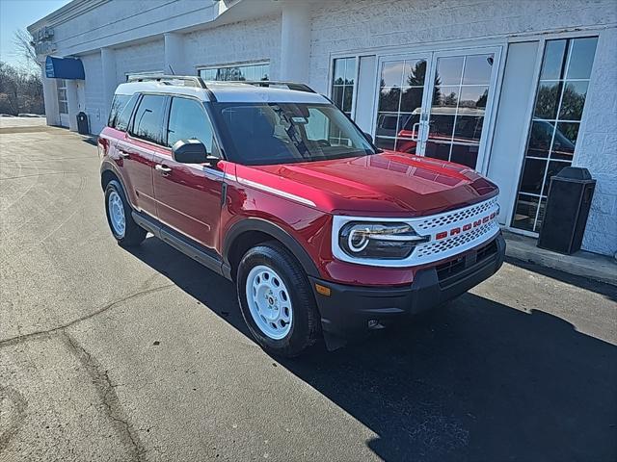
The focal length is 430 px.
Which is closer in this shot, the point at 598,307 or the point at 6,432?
the point at 6,432

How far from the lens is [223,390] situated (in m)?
2.83

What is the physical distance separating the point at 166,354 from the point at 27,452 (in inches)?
41.5

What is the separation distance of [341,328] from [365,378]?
555 mm

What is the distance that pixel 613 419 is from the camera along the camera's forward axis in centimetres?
263

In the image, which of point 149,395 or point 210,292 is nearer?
point 149,395

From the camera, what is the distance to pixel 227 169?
3.40 meters

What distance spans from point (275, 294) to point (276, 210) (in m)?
0.64

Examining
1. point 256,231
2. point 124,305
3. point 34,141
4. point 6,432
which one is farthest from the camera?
point 34,141

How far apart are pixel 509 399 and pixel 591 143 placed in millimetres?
3944

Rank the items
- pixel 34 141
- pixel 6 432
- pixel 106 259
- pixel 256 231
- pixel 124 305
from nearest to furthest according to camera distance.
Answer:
pixel 6 432
pixel 256 231
pixel 124 305
pixel 106 259
pixel 34 141

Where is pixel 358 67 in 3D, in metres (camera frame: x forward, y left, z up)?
(7.84, -0.91, 3.01)

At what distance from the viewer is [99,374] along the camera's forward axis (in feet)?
9.68

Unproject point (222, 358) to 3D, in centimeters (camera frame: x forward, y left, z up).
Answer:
(319, 64, -95)

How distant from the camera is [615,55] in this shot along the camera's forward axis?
4.89 meters

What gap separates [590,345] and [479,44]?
14.6 feet

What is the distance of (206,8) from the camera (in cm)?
1079

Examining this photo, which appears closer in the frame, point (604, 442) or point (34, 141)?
point (604, 442)

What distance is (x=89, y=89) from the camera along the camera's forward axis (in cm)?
2097

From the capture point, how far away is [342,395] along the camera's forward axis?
2.81 metres

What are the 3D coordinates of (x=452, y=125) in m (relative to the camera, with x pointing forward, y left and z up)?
(6.68, -2.26, 1.65)

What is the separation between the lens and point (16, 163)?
12.1 meters

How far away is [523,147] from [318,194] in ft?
14.3
